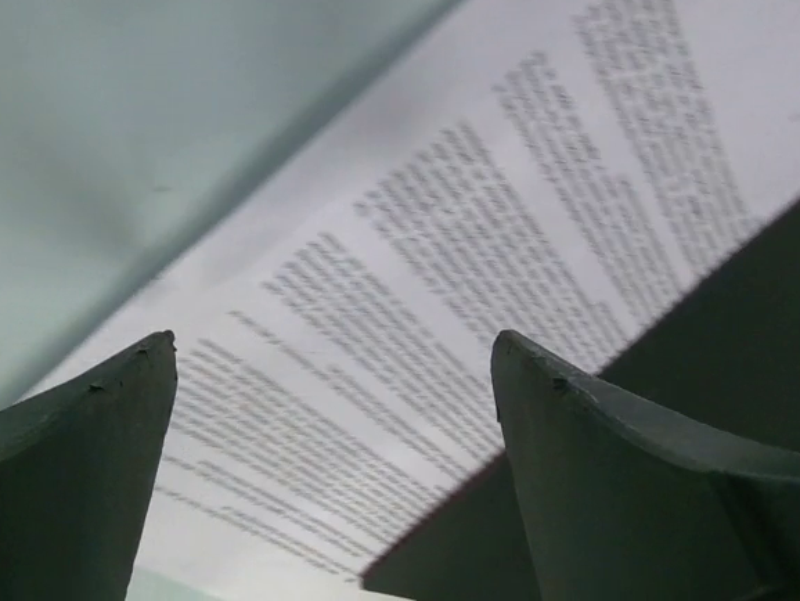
how far the paper @ 662,74 from gripper fingers
(in cm)
12.5

